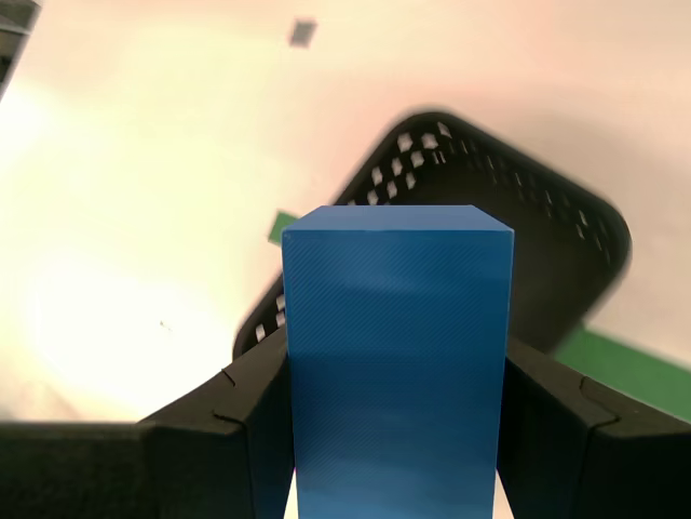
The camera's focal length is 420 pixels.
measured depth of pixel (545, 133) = 25 centimetres
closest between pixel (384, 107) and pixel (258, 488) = pixel (258, 488)
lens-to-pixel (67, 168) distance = 51 centimetres
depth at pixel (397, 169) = 25 centimetres
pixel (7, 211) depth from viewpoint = 57 centimetres
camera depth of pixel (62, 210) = 50 centimetres
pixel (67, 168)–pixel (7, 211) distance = 15 centimetres
